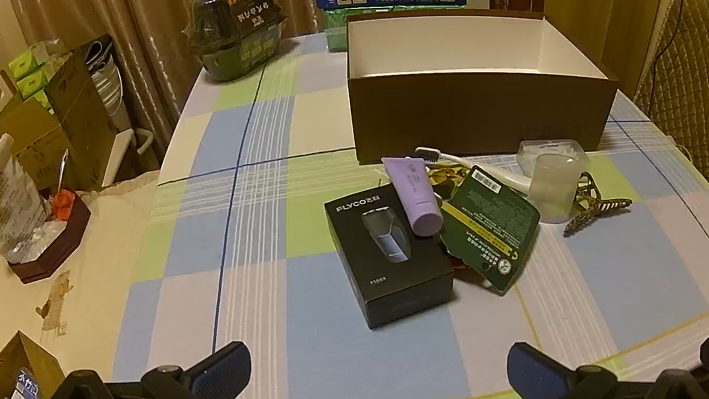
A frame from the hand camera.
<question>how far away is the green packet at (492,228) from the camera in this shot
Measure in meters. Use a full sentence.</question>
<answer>From where the picture was taken, the green packet at (492,228) is about 0.366m away.</answer>
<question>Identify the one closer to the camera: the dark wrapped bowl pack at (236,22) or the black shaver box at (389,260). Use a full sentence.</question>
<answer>Depth-wise, of the dark wrapped bowl pack at (236,22) and the black shaver box at (389,260), the nearer is the black shaver box.</answer>
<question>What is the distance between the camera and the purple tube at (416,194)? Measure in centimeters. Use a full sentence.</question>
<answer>The range from the camera to the purple tube at (416,194) is 34.9cm.</answer>
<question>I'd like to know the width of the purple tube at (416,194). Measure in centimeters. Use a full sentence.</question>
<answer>To fit around the purple tube at (416,194), the fingers should spread 3.2cm.</answer>
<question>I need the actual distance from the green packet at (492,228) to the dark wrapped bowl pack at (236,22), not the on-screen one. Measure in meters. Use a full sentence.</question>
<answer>Measured point to point, the green packet at (492,228) and the dark wrapped bowl pack at (236,22) are 0.578m apart.</answer>
